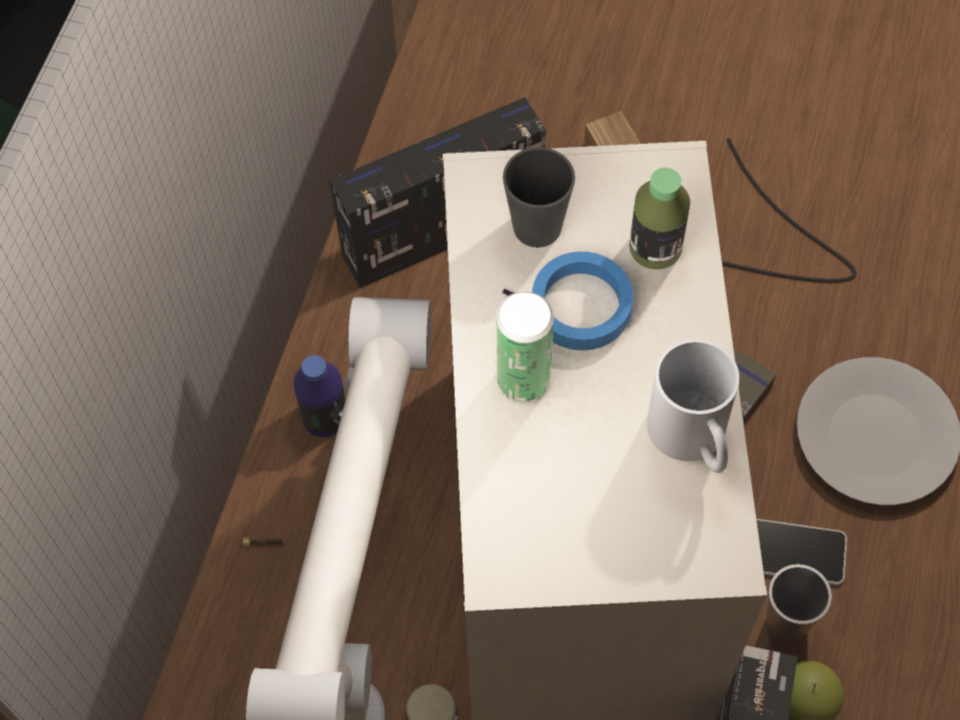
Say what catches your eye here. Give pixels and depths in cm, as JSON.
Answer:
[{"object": "cup", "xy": [796, 602], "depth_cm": 206.6}, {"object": "plate", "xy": [879, 430], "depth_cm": 218.5}]

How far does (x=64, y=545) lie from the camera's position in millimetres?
2112

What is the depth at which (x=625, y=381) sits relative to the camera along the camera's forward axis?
5.450 feet

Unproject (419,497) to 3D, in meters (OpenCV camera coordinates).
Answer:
(-0.078, 0.176, 2.155)

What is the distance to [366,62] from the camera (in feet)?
9.856

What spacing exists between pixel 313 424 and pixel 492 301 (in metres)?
0.532

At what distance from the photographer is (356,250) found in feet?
7.248

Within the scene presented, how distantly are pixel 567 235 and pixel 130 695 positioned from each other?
119.8cm

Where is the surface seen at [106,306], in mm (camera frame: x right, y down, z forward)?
(-457, -65, 2053)

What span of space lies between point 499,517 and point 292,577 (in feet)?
1.914

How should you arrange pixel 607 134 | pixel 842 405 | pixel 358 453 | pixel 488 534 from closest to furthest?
1. pixel 488 534
2. pixel 358 453
3. pixel 842 405
4. pixel 607 134

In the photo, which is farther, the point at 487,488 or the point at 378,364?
the point at 378,364

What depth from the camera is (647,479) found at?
1613mm

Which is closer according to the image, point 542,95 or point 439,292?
point 439,292

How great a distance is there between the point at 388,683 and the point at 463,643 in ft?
0.341

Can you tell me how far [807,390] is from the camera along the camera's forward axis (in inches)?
86.24

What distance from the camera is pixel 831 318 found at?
7.434 feet

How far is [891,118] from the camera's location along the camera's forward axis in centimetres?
241.4
